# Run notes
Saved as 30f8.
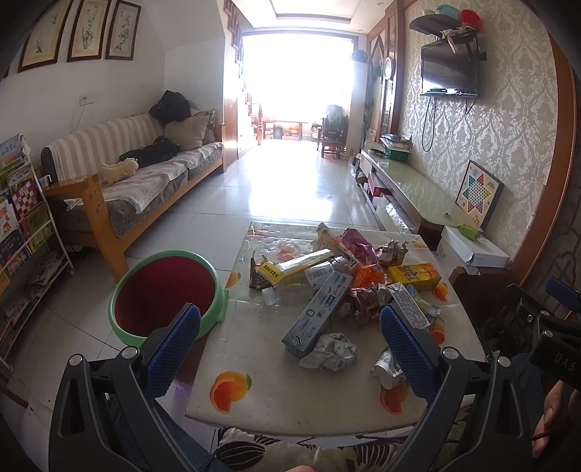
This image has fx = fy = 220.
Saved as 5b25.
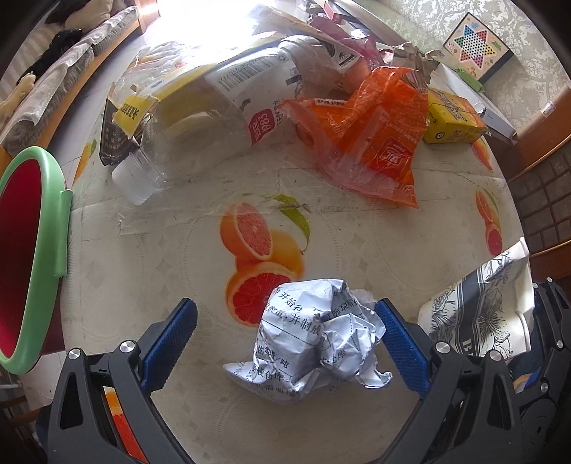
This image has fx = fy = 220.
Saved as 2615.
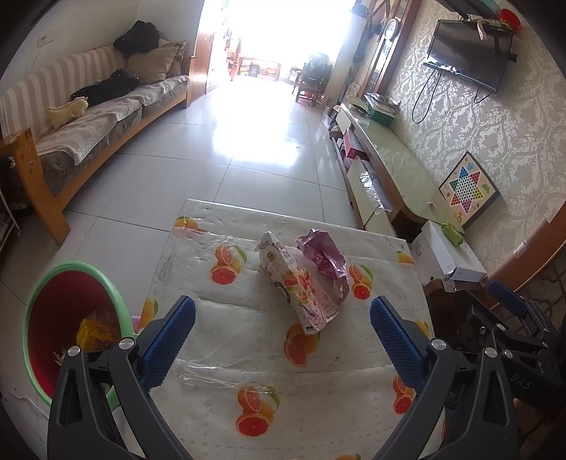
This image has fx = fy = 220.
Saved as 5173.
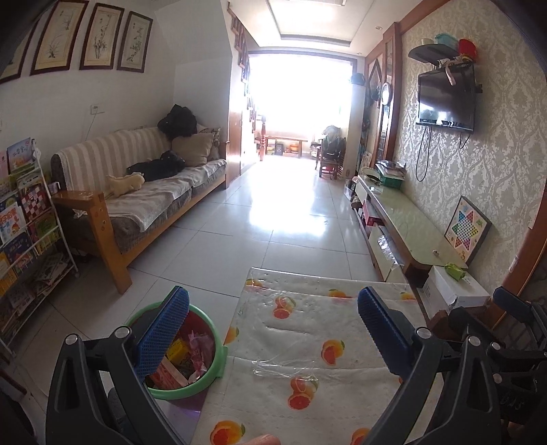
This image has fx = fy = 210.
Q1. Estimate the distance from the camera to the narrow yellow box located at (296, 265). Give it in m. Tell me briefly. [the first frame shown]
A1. Close to 0.418m.

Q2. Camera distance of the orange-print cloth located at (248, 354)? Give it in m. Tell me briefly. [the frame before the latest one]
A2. Depth: 0.263m.

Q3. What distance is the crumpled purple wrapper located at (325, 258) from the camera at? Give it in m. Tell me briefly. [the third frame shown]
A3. That's 0.373m.

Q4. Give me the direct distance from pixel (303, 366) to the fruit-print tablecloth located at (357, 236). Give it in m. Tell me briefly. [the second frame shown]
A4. Close to 0.090m.

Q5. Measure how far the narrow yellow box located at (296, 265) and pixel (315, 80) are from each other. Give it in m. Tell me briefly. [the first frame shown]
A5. I get 4.485m.

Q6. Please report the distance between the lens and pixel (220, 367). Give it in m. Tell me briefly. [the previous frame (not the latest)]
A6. Roughly 0.241m.

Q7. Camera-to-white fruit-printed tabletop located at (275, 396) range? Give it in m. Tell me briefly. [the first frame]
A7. It's about 0.260m away.

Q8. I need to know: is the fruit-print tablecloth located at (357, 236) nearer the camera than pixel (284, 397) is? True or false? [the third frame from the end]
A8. false

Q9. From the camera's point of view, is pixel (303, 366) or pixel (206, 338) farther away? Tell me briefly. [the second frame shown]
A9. The farther one is pixel (206, 338).

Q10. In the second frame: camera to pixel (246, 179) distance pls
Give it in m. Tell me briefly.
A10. About 0.140m from the camera.

